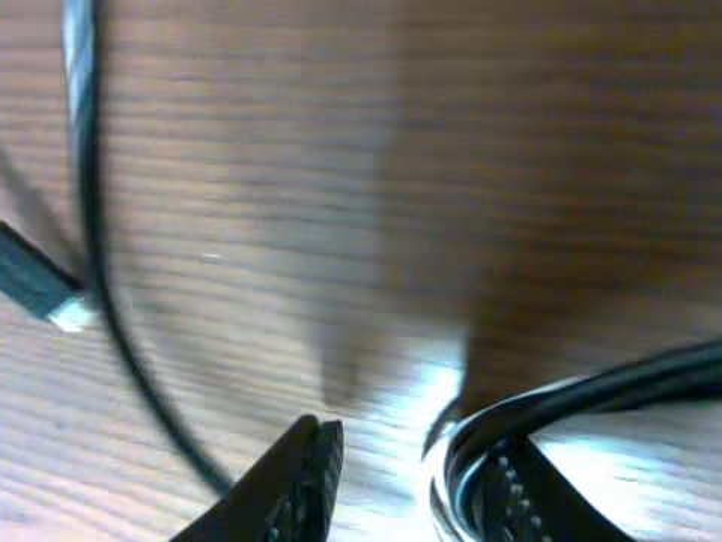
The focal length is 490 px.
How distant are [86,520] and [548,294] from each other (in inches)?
6.08

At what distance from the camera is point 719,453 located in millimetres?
77

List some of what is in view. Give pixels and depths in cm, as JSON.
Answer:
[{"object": "black plug", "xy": [14, 271], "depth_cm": 11.2}]

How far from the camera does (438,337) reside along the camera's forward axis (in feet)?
0.29

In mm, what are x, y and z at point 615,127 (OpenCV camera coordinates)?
(36, -20, 65)

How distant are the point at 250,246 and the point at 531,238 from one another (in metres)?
0.05

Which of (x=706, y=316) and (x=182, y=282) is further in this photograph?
(x=182, y=282)

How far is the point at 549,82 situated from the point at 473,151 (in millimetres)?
14

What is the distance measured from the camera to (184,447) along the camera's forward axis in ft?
0.41

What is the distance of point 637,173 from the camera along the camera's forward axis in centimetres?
6.6

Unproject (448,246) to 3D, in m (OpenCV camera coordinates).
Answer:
(0.015, -0.004, 0.081)

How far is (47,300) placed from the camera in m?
0.11

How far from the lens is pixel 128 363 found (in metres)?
0.12

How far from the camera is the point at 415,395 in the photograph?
0.310 feet

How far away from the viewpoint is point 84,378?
0.13m

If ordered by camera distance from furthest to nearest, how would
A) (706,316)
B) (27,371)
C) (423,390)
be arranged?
(27,371), (423,390), (706,316)

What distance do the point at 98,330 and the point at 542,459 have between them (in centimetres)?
10.1

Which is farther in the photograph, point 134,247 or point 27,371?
point 27,371
